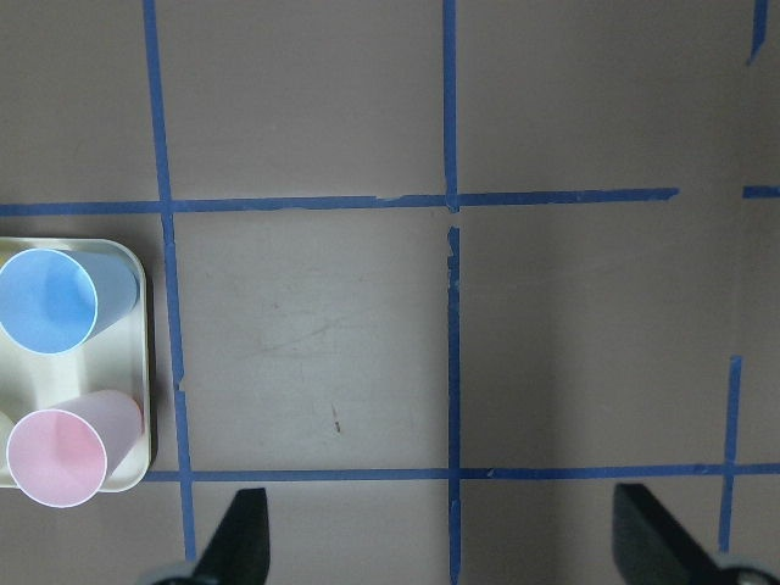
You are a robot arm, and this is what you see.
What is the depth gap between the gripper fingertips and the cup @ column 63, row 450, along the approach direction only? Around 11.5 inches
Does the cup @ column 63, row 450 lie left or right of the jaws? Left
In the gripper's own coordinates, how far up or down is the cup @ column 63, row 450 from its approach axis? 4.1 inches down
